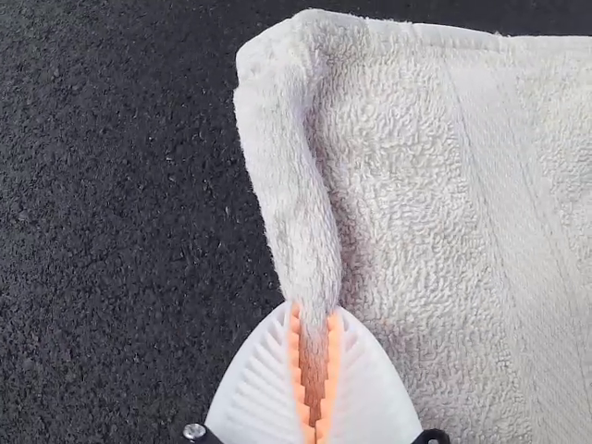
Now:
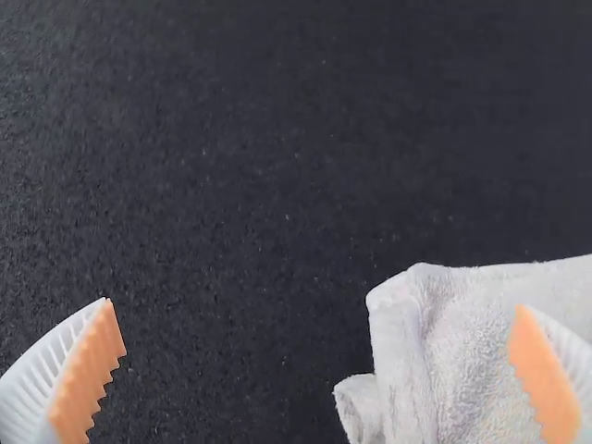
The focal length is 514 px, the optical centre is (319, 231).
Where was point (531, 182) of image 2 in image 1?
out of view
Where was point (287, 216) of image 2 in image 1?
out of view
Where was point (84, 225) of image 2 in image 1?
out of view
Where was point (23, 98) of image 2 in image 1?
out of view
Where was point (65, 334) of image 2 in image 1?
on the gripper
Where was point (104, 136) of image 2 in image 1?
out of view
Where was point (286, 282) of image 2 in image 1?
out of view
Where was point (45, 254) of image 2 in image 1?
out of view
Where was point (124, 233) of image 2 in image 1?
out of view
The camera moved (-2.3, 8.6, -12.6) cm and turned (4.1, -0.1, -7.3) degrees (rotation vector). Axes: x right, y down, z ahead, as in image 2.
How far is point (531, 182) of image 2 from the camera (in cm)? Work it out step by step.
Match in image 1: out of view, so can't triangulate
Estimated depth ≈ 23.6 cm
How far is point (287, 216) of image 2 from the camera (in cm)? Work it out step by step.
Match in image 1: out of view, so can't triangulate
Estimated depth ≈ 21.5 cm
